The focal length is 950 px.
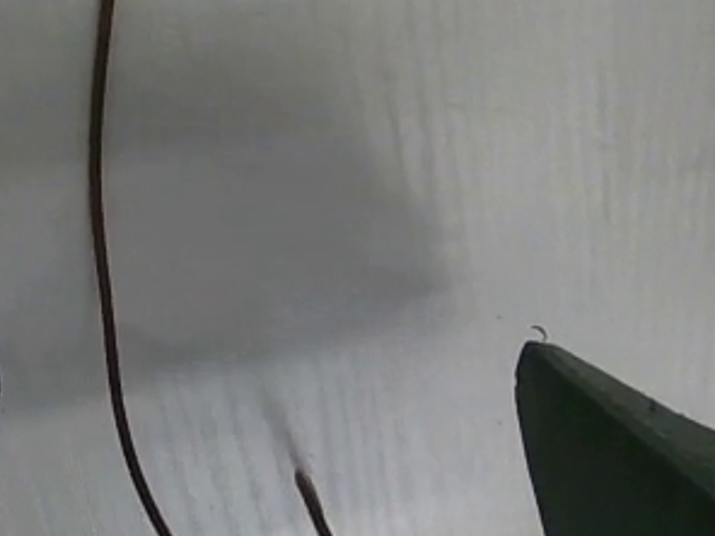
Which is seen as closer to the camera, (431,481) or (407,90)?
(407,90)

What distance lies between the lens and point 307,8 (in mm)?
134

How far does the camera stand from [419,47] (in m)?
0.141

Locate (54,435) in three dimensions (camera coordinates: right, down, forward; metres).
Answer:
(-0.050, 0.028, 0.149)

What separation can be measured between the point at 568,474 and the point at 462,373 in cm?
4.3

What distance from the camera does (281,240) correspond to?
0.483 ft

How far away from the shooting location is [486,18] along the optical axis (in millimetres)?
143

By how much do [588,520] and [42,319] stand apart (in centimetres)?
8.3

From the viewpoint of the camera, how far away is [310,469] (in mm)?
167

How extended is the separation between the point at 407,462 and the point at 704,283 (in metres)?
0.063

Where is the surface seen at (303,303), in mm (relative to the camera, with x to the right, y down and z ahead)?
(-10, 6, 153)

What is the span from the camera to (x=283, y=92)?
0.452 ft

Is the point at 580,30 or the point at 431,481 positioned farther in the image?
the point at 431,481

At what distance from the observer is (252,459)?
162 mm

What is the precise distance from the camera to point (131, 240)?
0.140 meters

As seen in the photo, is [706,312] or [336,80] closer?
[336,80]

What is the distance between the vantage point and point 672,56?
15.5cm

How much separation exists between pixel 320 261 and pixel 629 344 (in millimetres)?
63

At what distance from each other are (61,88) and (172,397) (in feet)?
0.178

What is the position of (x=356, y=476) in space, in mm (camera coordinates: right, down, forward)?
(-1, 38, 171)
